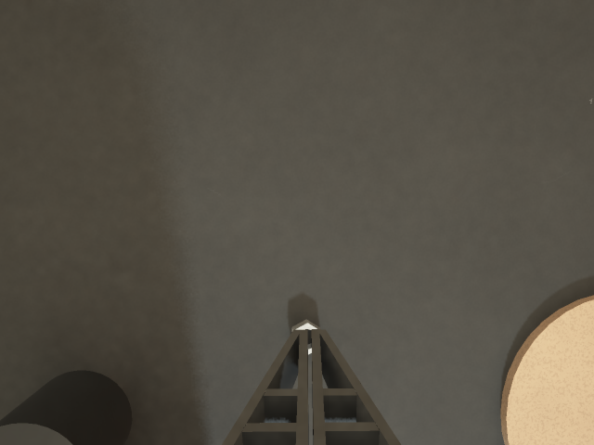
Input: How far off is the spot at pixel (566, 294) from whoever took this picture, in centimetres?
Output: 16.1 cm
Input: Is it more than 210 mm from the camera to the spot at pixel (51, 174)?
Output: no
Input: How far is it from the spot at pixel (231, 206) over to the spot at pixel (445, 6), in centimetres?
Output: 10.1 cm
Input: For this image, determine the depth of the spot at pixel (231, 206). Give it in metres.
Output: 0.153 m
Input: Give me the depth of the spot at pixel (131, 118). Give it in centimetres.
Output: 15.0 cm
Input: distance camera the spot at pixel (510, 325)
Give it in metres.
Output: 0.161 m
